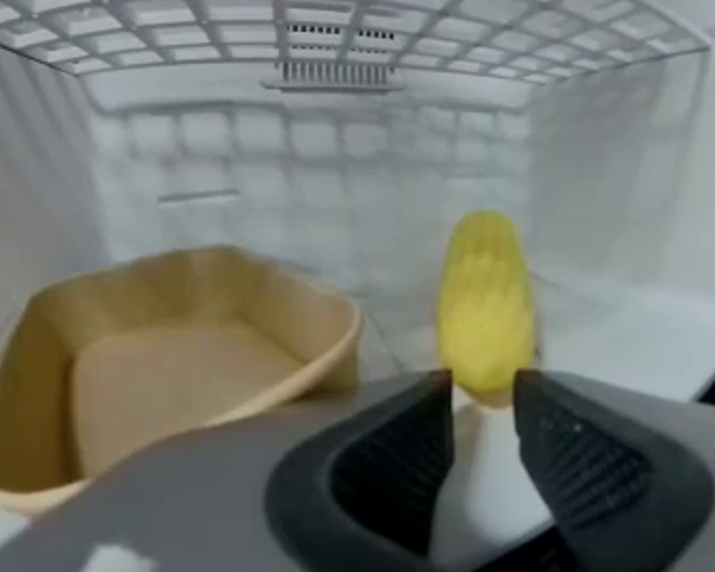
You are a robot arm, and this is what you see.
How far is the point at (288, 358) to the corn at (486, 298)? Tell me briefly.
roughly 97 millimetres
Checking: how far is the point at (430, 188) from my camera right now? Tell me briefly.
I'd say 251 millimetres.
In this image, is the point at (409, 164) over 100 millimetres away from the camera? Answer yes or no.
Yes
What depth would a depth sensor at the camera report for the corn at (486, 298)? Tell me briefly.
The depth is 130 millimetres.
